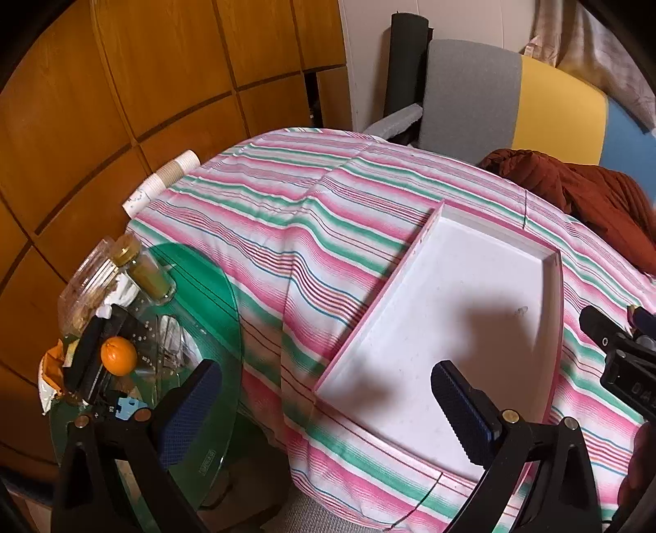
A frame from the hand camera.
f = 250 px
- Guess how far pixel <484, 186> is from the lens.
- It's 36.9 cm away.
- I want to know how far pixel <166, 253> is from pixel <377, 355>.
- About 36.8 cm.
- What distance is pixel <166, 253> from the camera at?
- 36.3 cm, roughly.
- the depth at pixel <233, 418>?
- Close to 20.0 cm.
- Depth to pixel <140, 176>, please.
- I'd estimate 51.0 cm.
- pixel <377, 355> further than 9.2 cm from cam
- Yes.
